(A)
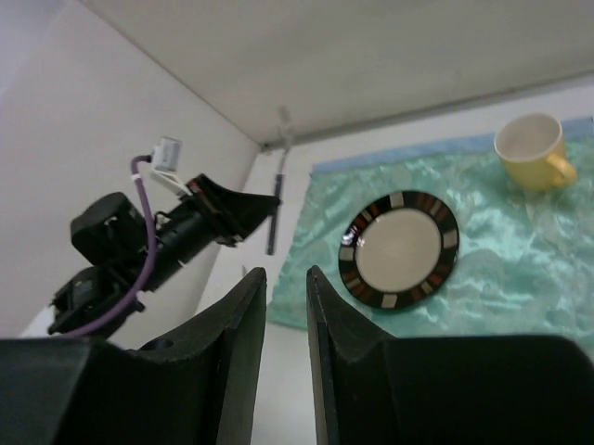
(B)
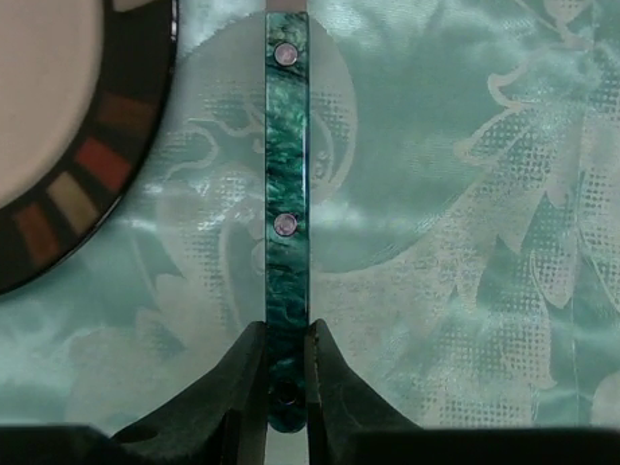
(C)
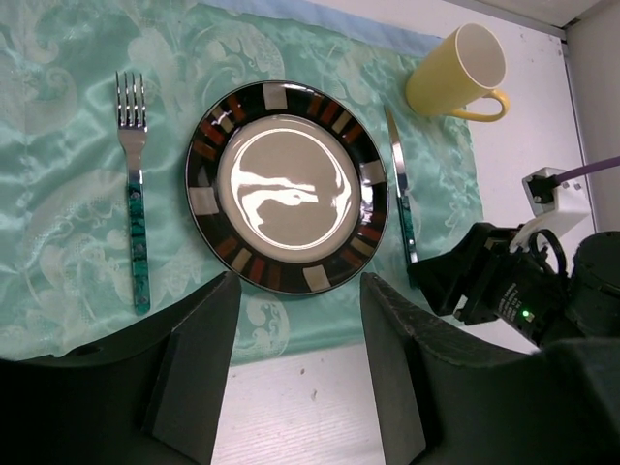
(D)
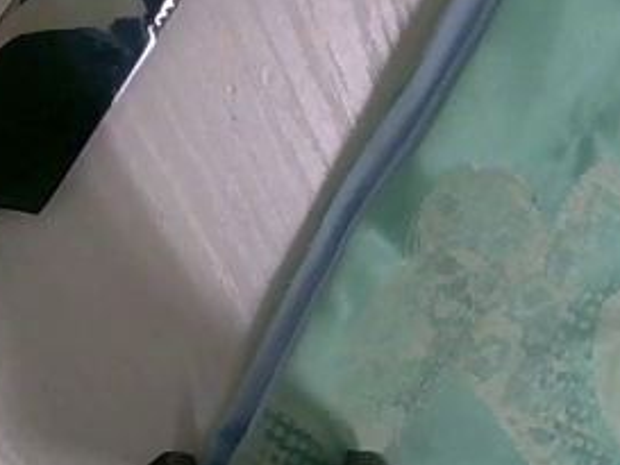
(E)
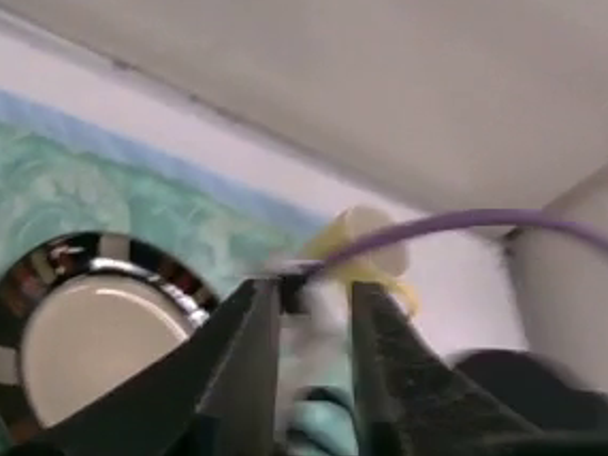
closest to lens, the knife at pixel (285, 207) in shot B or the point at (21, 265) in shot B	The knife at pixel (285, 207) in shot B.
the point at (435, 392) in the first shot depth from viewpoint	3.0 cm.
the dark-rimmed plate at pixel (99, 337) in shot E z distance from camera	62.4 cm.
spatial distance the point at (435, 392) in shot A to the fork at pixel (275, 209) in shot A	51.4 cm.
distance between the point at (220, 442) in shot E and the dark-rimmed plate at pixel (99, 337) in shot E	56.1 cm.
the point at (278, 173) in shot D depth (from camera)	13.4 cm.
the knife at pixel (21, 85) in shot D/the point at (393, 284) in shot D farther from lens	The point at (393, 284) in shot D.
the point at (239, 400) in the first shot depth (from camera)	9.8 cm.
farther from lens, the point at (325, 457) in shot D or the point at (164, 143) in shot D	The point at (325, 457) in shot D.
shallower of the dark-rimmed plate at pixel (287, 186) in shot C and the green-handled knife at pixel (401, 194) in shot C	The dark-rimmed plate.
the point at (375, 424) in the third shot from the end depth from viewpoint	41.2 cm.
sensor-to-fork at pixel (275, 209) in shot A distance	54.0 cm.
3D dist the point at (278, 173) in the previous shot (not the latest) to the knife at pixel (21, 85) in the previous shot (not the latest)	3.8 cm.
